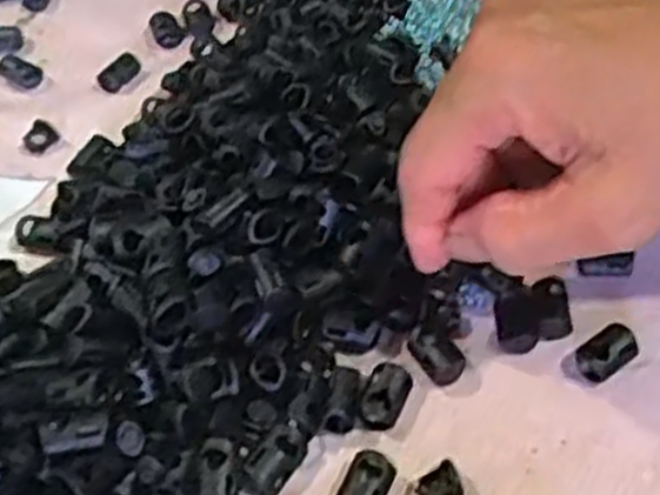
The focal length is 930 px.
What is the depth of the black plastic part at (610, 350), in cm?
31.1
